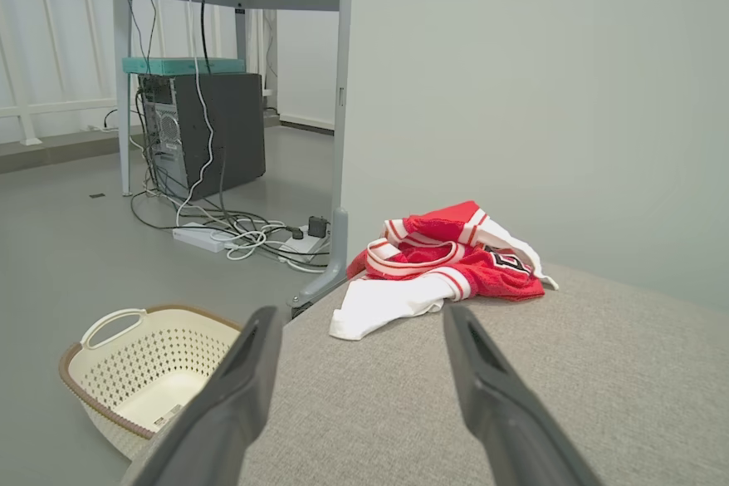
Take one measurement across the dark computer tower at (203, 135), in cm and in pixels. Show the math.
Actual span ≈ 49.8 cm
Edges: (148, 139), (263, 131)
Span in pixels = √((263 - 148)² + (139 - 131)²) = 115 px
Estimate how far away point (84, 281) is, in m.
1.11
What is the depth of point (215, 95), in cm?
154.0
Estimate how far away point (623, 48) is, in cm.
61.8
